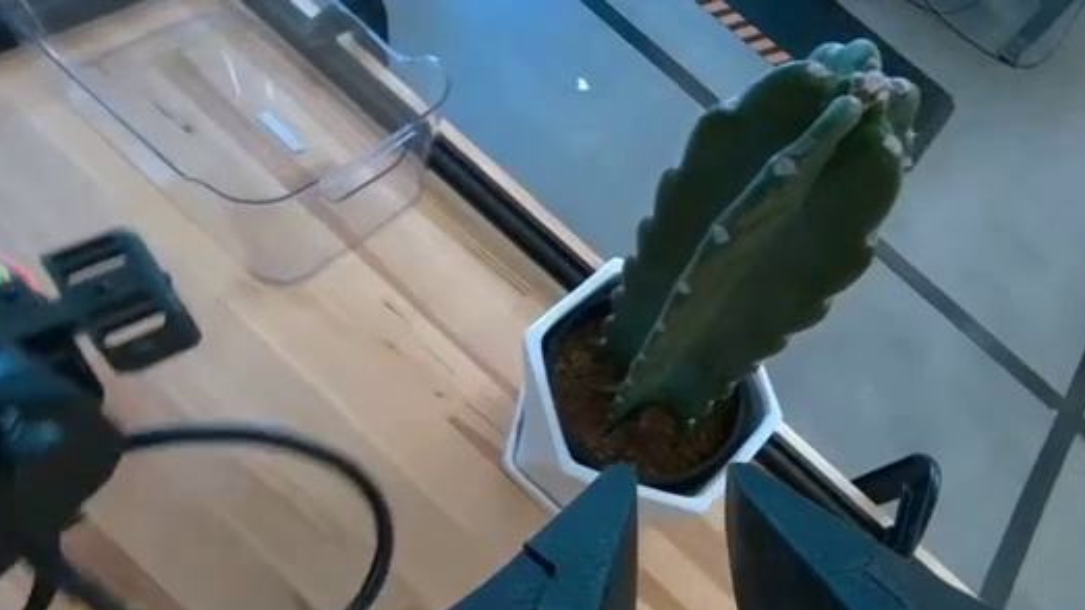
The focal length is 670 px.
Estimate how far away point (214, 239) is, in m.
0.455
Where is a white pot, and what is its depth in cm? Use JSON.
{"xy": [554, 476], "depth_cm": 35.2}
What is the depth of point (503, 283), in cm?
51.0
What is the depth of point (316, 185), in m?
0.494
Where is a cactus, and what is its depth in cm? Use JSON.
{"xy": [774, 198], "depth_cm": 17.8}
